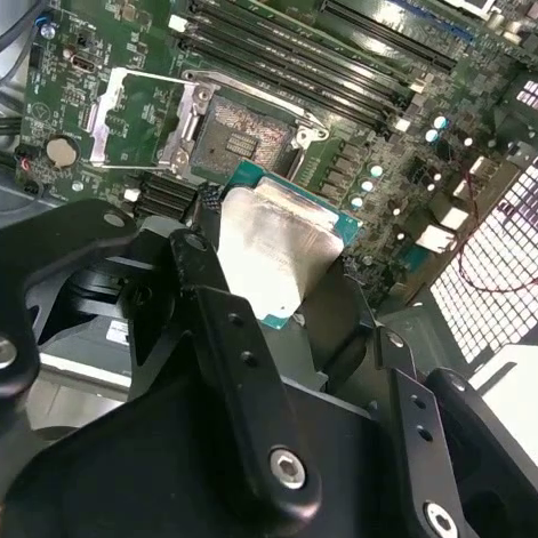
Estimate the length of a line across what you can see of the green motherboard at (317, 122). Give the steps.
Actual span ≈ 28.1 cm
Edges: (50, 33), (464, 171)
Apparent span = √((464 − 50)² + (171 − 33)²) = 436 px
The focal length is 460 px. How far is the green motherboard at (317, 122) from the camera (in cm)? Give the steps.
Depth = focal length × actual span / apparent span = 460 × 28.1 / 436 = 29.6 cm
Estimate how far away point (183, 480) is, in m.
0.062
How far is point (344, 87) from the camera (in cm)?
28.4
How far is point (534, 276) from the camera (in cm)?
24.5
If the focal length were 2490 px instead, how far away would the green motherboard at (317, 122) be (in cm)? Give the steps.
Depth = focal length × actual span / apparent span = 2490 × 28.1 / 436 = 160.5 cm
